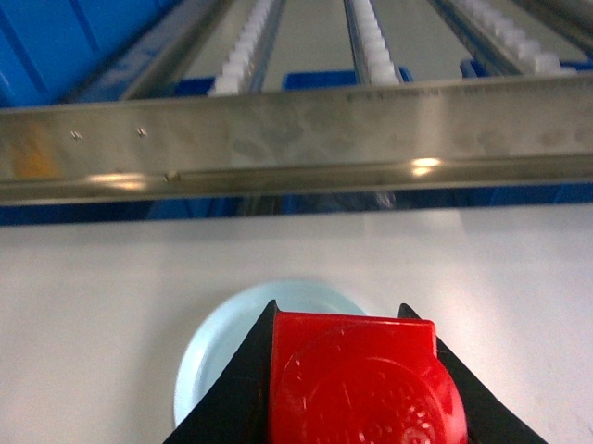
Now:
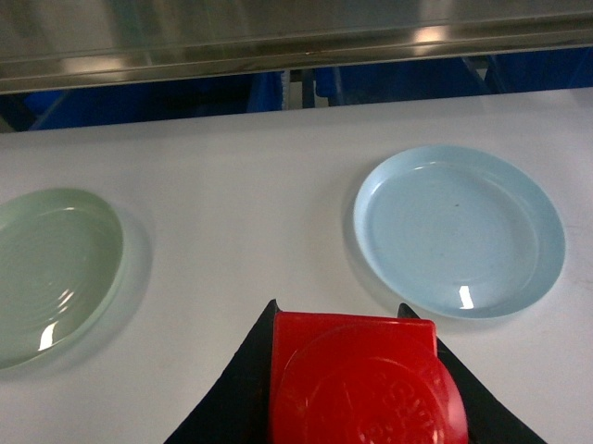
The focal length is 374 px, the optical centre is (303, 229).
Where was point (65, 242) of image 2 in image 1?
out of view
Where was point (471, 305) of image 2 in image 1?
out of view
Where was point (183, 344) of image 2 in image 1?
out of view
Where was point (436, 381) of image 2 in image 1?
on the gripper
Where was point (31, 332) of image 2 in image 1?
out of view
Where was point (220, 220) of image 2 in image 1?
[68, 330]
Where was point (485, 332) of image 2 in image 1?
out of view
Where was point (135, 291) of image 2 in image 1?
out of view
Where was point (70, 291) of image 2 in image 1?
out of view
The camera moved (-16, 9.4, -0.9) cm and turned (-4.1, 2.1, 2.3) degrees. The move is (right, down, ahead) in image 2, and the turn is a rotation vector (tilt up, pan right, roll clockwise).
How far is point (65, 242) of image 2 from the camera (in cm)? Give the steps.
In image 1: out of view, so can't triangulate
Depth ≈ 36.4 cm
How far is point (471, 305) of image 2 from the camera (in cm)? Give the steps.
In image 1: out of view, so can't triangulate
Depth ≈ 31.2 cm
